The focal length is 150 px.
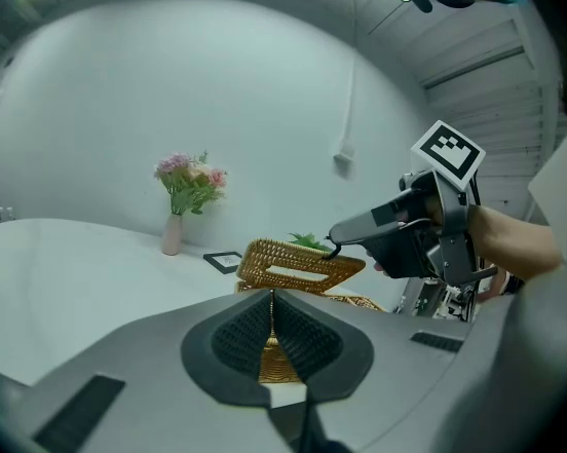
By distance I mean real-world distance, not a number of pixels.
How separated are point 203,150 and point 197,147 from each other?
0.03 metres

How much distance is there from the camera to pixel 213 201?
0.57 m

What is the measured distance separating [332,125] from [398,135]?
591 millimetres

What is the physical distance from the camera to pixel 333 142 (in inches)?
27.39

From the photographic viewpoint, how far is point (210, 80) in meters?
0.47

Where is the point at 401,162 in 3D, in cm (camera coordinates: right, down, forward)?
(81.4, -42.0, 88.2)

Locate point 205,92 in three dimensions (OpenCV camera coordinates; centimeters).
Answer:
(-32.2, -56.3, 47.4)

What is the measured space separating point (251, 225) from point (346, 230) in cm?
50.7

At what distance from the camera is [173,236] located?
1.358 feet

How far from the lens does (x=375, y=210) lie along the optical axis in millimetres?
149

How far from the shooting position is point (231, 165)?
56.9cm

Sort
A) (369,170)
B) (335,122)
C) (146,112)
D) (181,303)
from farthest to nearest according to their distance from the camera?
(369,170) → (335,122) → (146,112) → (181,303)

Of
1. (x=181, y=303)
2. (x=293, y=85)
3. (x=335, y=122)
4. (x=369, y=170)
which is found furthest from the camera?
(x=369, y=170)

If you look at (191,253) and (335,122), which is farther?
(335,122)

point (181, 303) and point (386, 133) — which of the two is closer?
point (181, 303)

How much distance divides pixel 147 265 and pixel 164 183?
0.787 ft

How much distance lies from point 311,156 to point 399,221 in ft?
2.04

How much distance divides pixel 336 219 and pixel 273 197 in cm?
33.8

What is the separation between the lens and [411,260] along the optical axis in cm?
16.2

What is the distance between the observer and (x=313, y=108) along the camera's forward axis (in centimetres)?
63.7

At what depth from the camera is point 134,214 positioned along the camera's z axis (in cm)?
46.8

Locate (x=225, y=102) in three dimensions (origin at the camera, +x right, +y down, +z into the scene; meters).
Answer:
(-0.239, -0.522, 0.510)

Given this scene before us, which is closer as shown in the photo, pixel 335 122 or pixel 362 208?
pixel 335 122
